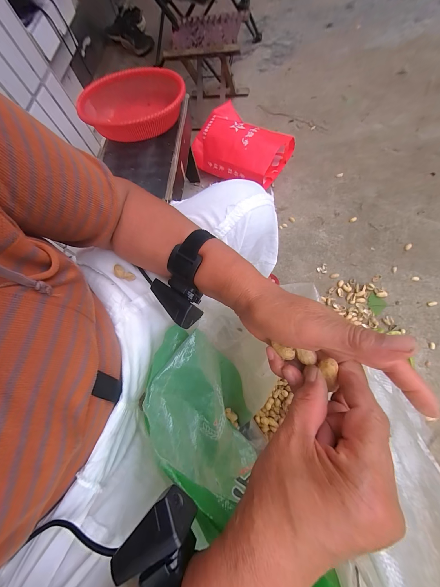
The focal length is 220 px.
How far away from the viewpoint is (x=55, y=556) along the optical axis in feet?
0.663

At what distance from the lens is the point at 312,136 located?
1060 millimetres

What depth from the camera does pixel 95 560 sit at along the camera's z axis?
199 mm

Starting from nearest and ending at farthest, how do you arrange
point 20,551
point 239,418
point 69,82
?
1. point 20,551
2. point 239,418
3. point 69,82

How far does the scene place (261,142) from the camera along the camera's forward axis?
32.04 inches

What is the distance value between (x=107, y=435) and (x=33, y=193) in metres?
0.258

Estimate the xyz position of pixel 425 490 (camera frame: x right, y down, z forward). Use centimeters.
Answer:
(18.0, 17.4, 19.7)

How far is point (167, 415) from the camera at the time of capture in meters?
0.272

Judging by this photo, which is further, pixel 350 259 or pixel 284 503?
pixel 350 259

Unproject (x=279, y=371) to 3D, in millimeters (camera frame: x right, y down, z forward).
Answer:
(53, 71, 199)

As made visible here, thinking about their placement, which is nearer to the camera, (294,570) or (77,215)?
(294,570)

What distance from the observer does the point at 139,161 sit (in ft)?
1.941

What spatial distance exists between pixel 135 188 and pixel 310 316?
0.812 ft

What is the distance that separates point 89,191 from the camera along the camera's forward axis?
8.53 inches

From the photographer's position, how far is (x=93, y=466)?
227 millimetres

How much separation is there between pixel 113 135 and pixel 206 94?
3.105ft

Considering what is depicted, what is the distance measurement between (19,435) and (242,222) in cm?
29.2

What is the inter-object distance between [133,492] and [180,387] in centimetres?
12.5

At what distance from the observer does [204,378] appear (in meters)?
0.305

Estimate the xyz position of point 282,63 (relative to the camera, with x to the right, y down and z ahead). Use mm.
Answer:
(372, -1401, 1377)

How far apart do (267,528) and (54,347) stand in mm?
199

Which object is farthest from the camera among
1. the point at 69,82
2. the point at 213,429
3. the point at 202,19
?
the point at 202,19
